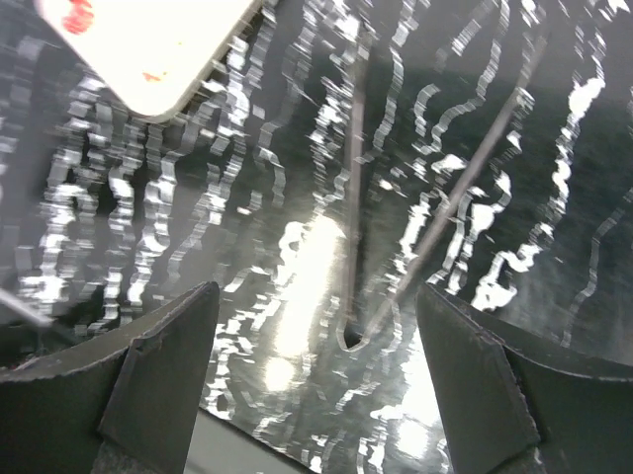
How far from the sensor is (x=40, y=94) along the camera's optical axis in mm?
474

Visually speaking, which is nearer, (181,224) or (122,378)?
(122,378)

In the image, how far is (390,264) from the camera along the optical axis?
322mm

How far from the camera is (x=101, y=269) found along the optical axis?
430 mm

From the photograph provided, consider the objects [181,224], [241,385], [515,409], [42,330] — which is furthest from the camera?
[42,330]

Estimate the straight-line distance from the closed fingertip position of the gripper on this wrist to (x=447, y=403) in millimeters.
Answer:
60

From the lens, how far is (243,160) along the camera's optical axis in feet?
1.22

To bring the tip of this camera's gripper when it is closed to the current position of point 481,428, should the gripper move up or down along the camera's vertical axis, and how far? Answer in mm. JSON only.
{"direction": "down", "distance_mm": 25}

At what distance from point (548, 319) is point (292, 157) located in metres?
0.25

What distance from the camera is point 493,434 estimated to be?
3.33 inches

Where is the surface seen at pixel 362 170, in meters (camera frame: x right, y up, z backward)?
(0.036, 0.061, -0.333)

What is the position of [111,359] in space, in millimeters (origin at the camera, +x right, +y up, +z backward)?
(-42, -24, -78)

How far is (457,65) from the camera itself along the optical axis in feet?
1.01

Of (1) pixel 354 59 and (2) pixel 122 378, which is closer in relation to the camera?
(2) pixel 122 378

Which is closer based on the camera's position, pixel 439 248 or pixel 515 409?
pixel 515 409

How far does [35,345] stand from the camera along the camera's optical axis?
0.45m

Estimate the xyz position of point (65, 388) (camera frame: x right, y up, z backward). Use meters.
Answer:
(-0.041, -0.024, -0.061)

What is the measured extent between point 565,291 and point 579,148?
0.10m

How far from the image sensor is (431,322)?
12.9 cm

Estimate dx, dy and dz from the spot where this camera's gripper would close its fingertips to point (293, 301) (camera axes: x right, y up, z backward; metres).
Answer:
(-0.023, -0.035, -0.202)

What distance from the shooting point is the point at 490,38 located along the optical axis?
0.30 metres

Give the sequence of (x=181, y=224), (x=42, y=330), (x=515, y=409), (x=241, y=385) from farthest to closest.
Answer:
1. (x=42, y=330)
2. (x=181, y=224)
3. (x=241, y=385)
4. (x=515, y=409)

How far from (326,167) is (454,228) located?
0.396 feet

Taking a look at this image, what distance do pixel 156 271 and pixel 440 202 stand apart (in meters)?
0.29

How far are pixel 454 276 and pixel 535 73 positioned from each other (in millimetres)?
166

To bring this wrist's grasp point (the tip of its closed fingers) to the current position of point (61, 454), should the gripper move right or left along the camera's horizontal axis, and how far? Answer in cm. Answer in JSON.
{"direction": "left", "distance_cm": 4.1}

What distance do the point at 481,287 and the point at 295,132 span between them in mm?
208
